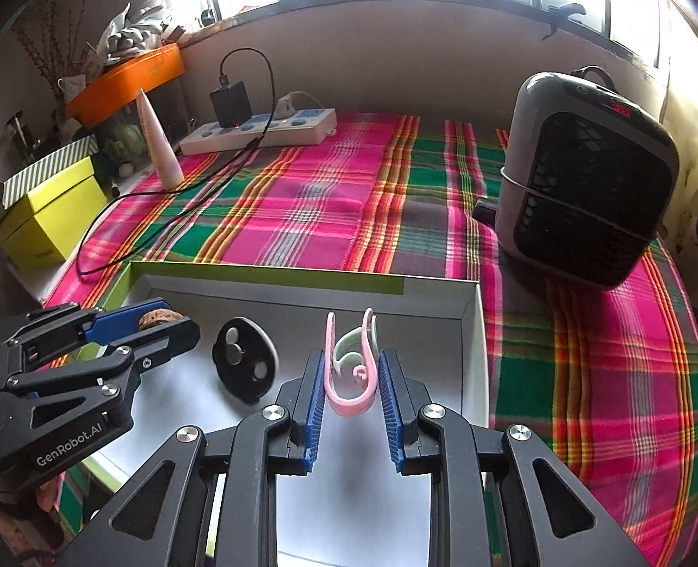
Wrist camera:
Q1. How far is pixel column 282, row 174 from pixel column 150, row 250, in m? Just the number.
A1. 0.161

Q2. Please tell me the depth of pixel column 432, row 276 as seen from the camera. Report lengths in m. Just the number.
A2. 0.182

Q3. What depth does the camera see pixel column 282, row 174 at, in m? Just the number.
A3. 0.283

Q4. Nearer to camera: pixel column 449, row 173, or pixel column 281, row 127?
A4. pixel column 449, row 173

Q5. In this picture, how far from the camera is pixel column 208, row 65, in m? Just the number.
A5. 0.387

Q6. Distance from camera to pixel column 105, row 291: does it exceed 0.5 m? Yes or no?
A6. no

